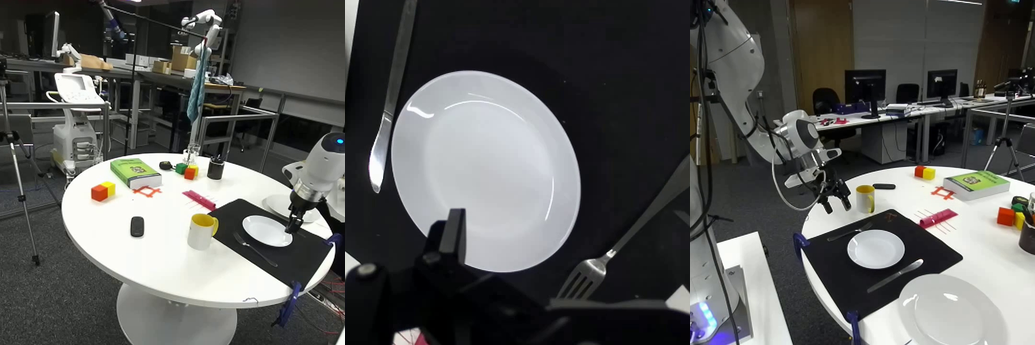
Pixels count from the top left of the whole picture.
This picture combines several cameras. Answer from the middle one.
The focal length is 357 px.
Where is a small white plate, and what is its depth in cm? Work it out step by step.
Position in the image: (486, 167)
Opposite edges: (402, 110), (571, 230)
Apparent span = √((571 − 402)² + (230 − 110)²) = 207 px
Physical span ≈ 18.8 cm
Distance = focal length × physical span / apparent span = 357 × 18.8 / 207 = 32.4 cm
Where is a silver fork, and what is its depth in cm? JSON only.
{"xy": [649, 212], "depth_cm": 28.0}
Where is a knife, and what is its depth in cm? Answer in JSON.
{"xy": [393, 85], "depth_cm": 34.9}
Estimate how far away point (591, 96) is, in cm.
27.1
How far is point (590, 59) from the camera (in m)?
0.263
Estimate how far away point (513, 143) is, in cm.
30.8
